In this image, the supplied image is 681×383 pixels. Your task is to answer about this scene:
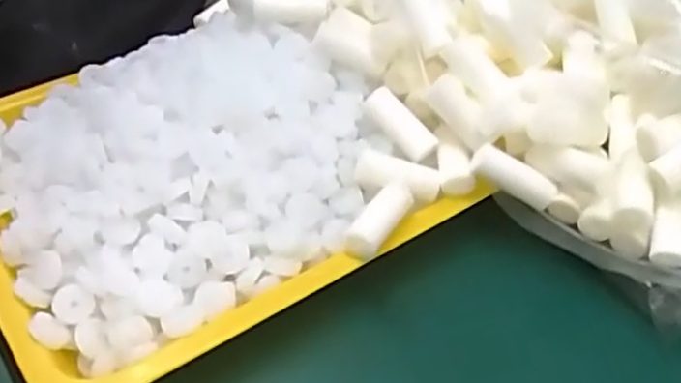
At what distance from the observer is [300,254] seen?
40.1 centimetres

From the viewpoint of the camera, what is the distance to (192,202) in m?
0.407

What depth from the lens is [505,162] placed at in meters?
0.424

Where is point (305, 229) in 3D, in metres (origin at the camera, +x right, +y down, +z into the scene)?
(-0.020, 0.022, 0.415)

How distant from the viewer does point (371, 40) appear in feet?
1.558

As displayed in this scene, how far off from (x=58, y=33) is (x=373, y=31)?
0.239 metres

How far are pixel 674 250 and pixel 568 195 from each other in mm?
67

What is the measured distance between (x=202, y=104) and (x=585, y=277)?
0.249 meters

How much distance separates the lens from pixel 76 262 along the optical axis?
0.383 meters

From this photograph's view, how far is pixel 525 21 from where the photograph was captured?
448 millimetres

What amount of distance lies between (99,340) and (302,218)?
128 mm

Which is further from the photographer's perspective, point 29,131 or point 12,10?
point 12,10

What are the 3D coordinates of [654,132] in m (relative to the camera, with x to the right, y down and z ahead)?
(0.175, -0.033, 0.402)

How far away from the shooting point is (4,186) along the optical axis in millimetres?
439

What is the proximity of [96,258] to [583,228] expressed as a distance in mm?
271

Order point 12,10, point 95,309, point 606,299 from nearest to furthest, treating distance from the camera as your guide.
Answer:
point 95,309, point 606,299, point 12,10

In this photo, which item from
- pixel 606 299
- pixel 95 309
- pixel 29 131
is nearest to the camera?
pixel 95 309

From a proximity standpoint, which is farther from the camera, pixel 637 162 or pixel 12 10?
pixel 12 10

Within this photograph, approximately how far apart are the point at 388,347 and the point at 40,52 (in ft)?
1.104

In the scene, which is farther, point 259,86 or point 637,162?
point 259,86

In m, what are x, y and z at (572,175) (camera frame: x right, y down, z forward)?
(0.135, -0.009, 0.419)

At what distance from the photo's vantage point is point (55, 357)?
357 mm

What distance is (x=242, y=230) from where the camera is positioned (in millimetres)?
398
